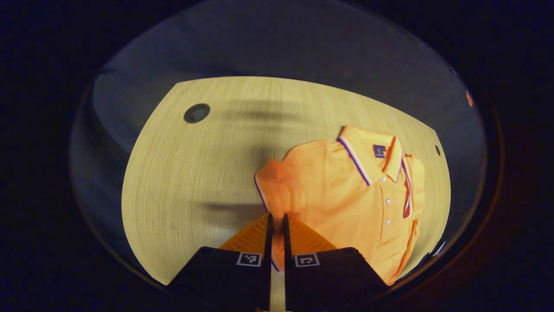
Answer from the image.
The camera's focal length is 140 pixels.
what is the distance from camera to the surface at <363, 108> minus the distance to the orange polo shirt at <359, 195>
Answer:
The extra depth of the surface at <363, 108> over the orange polo shirt at <359, 195> is 96 mm.
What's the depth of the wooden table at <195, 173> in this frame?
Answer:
Measured from the camera, the wooden table at <195, 173> is 169 mm away.
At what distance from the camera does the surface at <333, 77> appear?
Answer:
Relative to the camera, the surface at <333, 77> sits at a depth of 262 mm.
